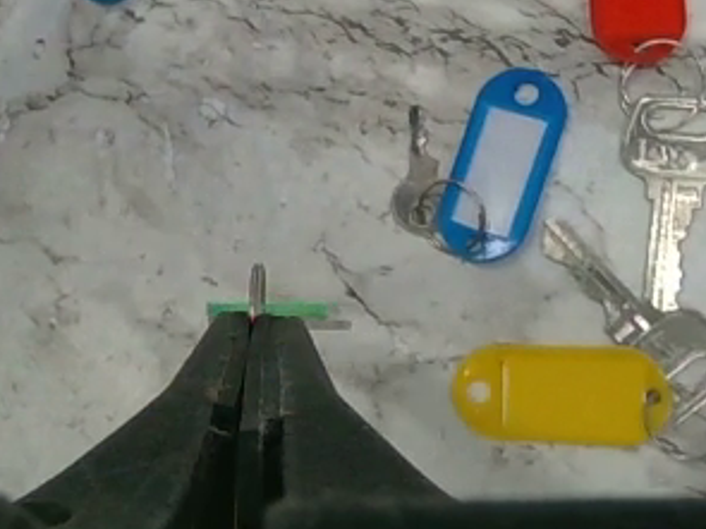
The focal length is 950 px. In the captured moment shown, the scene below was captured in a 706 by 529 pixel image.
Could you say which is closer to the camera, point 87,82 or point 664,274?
point 664,274

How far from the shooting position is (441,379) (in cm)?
23.2

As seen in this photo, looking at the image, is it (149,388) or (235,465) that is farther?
(149,388)

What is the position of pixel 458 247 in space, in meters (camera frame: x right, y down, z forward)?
(0.025, -0.004, 0.228)

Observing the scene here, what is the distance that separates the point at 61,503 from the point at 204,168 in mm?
184

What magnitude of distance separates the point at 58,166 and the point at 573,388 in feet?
0.501

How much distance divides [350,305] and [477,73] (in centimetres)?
6.6

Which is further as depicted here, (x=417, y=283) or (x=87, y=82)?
(x=87, y=82)

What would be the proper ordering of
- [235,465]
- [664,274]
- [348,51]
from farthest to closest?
[348,51] > [664,274] > [235,465]

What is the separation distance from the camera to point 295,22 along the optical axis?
250 millimetres

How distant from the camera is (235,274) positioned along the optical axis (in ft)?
0.815

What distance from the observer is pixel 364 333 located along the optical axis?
0.781ft

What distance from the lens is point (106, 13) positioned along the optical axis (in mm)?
265

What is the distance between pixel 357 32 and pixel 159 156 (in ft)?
0.211

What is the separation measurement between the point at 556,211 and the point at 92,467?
162 millimetres

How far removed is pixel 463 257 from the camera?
231 millimetres

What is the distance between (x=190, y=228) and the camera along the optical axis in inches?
9.95

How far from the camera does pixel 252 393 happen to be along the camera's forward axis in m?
0.106

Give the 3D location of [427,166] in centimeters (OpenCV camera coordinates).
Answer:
(1.8, -2.5, 23.6)

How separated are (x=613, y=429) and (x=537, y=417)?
0.056ft

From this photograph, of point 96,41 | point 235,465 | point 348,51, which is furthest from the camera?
point 96,41

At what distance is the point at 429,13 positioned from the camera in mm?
240

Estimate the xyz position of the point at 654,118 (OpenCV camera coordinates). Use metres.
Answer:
(0.071, -0.034, 0.223)
